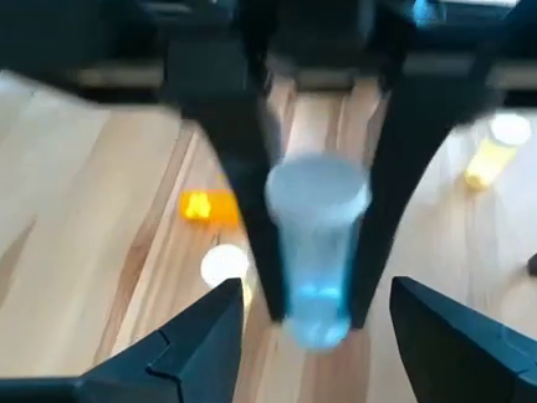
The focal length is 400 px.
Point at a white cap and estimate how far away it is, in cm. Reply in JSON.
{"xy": [317, 184], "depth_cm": 10.4}
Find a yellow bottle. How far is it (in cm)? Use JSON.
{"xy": [507, 137], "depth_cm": 28.2}
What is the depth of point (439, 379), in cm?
8.0
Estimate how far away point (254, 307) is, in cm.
28.9
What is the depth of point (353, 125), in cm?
36.7
